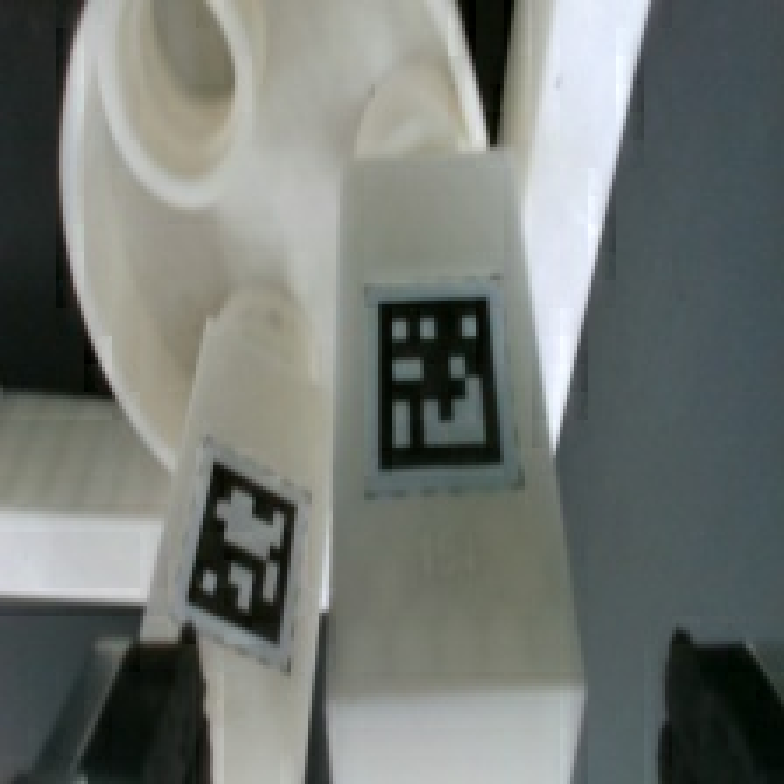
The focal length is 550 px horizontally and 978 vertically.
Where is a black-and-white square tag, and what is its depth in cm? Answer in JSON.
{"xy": [439, 397], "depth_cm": 9.3}
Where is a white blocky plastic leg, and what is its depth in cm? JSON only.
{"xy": [456, 656], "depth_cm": 7.8}
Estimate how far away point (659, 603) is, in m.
0.232
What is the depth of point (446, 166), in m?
0.111
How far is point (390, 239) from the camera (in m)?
0.105
